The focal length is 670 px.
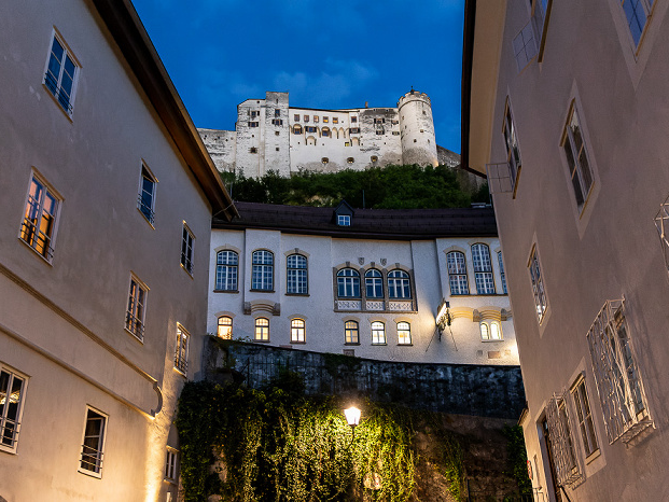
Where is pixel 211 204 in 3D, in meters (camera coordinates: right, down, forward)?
(-3.88, -1.48, 21.24)

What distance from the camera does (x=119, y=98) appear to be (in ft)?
46.8

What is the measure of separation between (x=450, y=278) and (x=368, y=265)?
13.5 feet

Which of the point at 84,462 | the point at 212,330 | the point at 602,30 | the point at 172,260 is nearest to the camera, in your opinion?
the point at 602,30

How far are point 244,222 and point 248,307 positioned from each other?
439 cm

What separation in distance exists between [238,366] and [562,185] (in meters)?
12.9

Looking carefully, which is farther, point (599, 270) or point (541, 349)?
point (541, 349)

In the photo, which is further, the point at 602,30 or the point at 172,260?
the point at 172,260

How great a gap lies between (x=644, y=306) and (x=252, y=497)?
11.8 m

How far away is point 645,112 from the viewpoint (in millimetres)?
5796

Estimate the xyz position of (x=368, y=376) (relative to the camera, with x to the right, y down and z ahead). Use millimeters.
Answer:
(1063, 3872, 20772)

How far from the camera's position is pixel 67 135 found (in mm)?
11716

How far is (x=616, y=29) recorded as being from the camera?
20.7 ft

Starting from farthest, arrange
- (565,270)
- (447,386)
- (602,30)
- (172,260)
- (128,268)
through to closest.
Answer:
(447,386) > (172,260) > (128,268) > (565,270) > (602,30)

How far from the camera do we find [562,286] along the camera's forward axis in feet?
31.3

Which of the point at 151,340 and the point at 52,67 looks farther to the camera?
the point at 151,340

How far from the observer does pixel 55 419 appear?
1037 cm

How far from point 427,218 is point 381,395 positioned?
1880 centimetres

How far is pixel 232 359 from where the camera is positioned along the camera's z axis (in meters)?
19.5

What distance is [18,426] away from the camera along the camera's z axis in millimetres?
9366

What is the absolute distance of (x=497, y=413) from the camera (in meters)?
21.2

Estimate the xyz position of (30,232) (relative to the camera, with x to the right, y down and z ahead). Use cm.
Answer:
(-466, -29, 1031)

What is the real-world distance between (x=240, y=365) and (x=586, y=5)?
49.3ft
